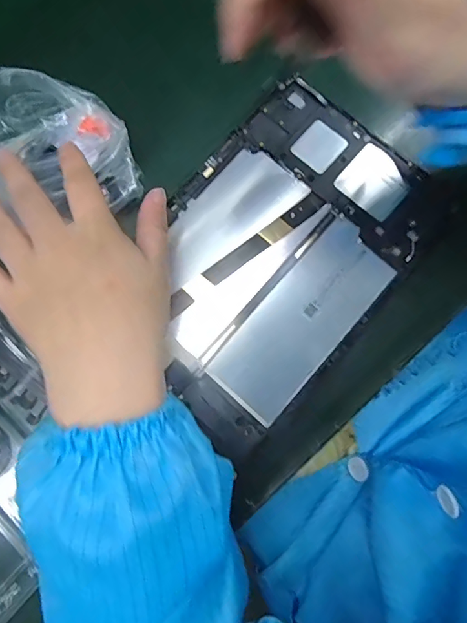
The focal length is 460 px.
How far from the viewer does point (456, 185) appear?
0.296 metres

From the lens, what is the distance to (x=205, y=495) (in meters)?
0.200

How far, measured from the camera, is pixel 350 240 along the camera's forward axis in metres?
0.305

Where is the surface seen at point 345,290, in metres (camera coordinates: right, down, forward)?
(0.072, -0.014, 0.300)

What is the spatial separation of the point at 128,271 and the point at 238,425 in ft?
0.398

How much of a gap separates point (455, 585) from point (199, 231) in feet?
0.876

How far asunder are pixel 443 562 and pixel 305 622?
0.197 m

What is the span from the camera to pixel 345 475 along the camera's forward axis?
16.29 inches

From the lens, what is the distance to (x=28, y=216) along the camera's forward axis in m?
0.236

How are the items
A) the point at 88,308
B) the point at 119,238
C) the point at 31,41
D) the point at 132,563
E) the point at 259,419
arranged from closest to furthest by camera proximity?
1. the point at 132,563
2. the point at 88,308
3. the point at 119,238
4. the point at 259,419
5. the point at 31,41

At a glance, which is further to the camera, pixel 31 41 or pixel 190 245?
pixel 31 41

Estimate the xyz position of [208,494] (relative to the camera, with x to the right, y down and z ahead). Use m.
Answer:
(-0.011, 0.078, 0.202)

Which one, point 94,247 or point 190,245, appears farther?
point 190,245

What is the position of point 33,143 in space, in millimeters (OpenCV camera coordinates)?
(-137, -115, 300)

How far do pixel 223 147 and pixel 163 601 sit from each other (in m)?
0.259

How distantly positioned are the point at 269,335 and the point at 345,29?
18.3 cm

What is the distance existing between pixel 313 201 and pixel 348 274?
2.14 inches

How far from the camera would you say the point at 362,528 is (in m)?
0.375

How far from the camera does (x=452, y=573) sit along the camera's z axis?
29.7cm

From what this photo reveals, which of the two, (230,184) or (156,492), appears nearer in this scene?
(156,492)

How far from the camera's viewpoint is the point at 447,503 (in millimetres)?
309

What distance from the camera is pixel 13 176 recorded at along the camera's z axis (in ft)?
0.791

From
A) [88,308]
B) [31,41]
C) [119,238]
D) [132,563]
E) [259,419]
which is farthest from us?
[31,41]
